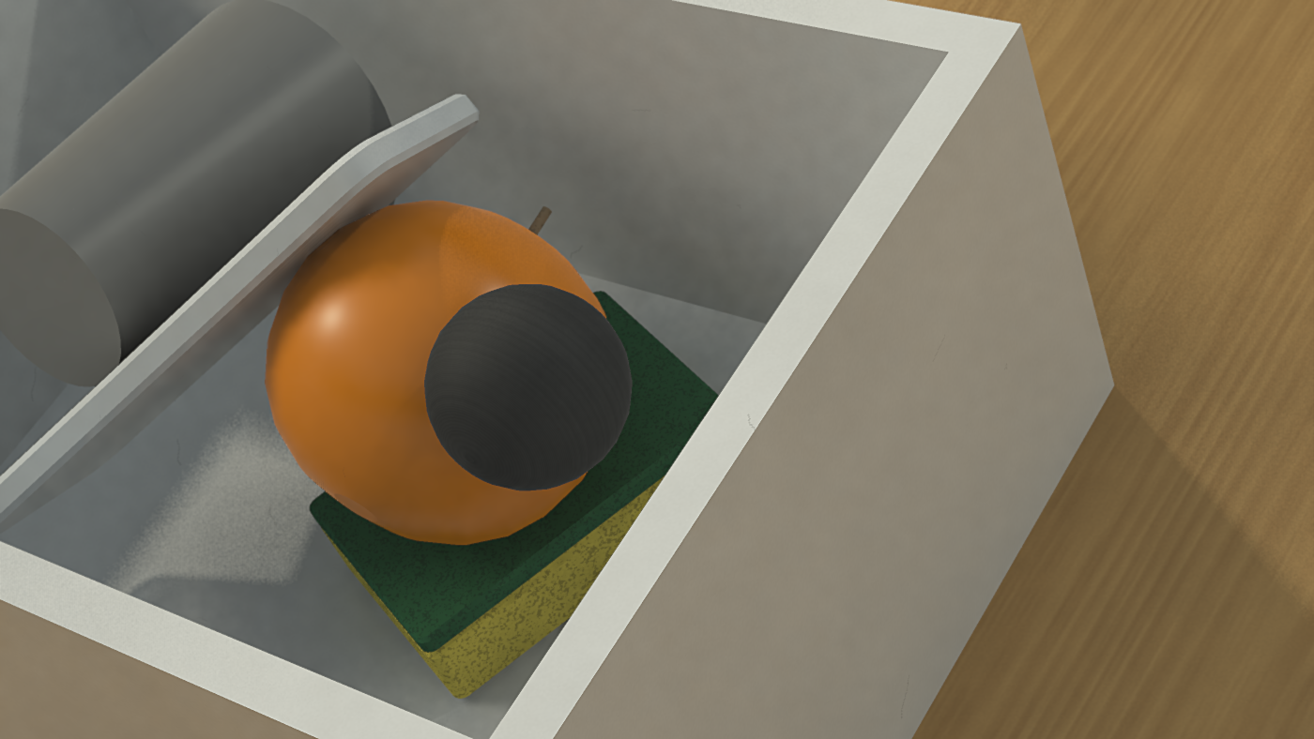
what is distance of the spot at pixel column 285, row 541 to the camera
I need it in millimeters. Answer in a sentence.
Measured from the camera, the spot at pixel column 285, row 541 is 626 millimeters away.
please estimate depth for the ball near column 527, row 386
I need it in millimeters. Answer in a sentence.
The ball near column 527, row 386 is at a depth of 472 millimeters.
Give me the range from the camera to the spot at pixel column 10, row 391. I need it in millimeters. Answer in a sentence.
The spot at pixel column 10, row 391 lies at roughly 676 millimeters from the camera.
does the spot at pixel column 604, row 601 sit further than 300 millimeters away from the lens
Yes
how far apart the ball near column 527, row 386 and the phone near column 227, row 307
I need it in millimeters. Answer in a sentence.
In the real scene, the ball near column 527, row 386 and the phone near column 227, row 307 are separated by 90 millimeters, point to point.
